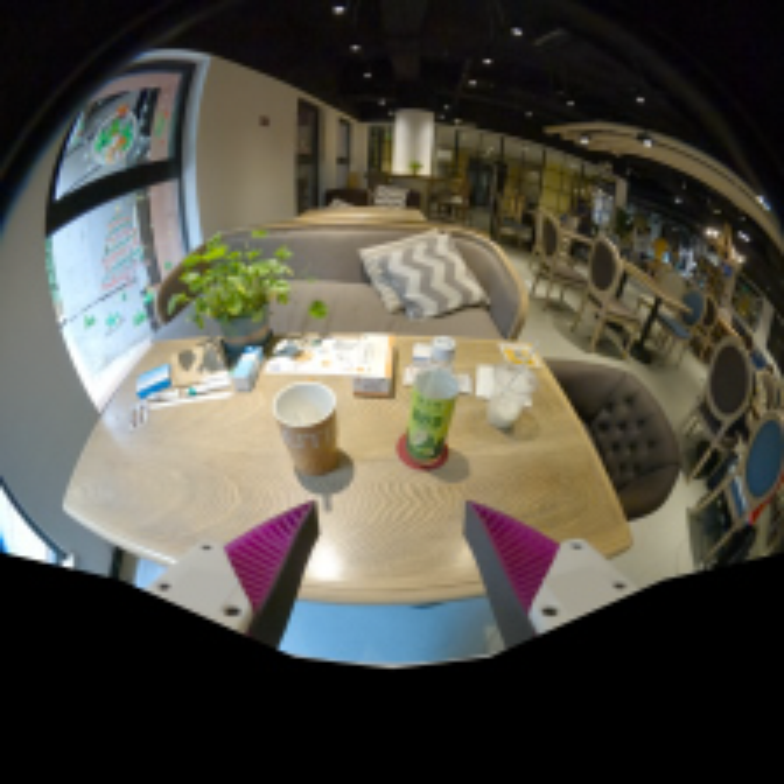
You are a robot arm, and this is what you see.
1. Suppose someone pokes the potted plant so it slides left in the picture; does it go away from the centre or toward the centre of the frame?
Away from the centre
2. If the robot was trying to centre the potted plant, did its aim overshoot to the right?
Yes
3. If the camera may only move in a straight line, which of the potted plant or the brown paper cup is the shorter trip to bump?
The brown paper cup
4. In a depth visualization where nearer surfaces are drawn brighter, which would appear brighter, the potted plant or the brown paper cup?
The brown paper cup
